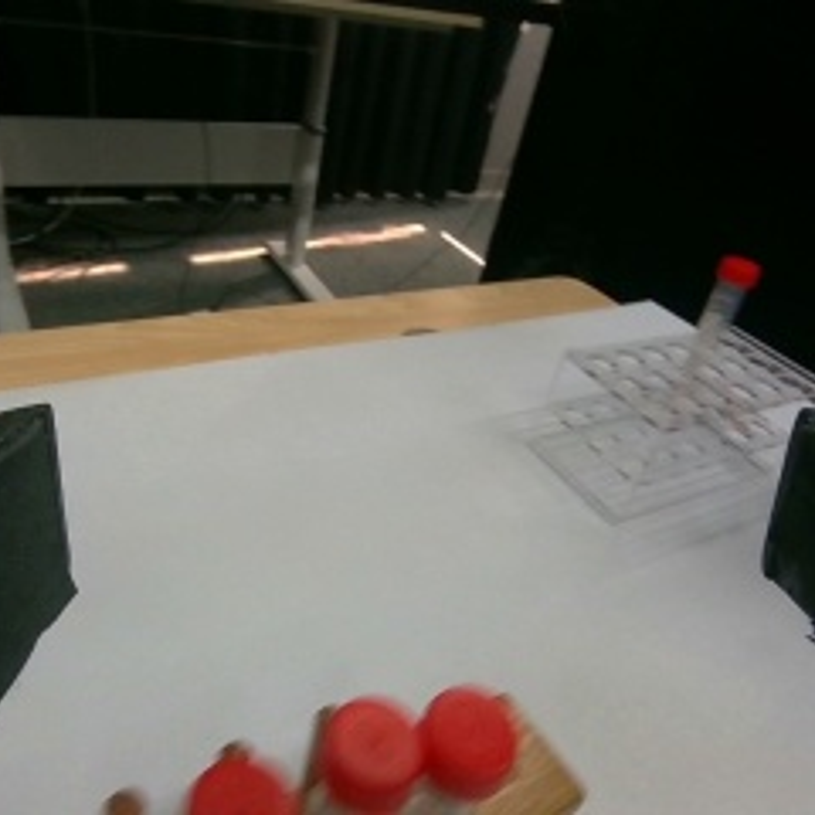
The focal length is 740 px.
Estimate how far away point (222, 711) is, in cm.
29.0
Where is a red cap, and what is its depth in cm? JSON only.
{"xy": [470, 735], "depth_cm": 15.3}
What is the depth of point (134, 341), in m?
0.54
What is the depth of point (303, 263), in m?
2.03
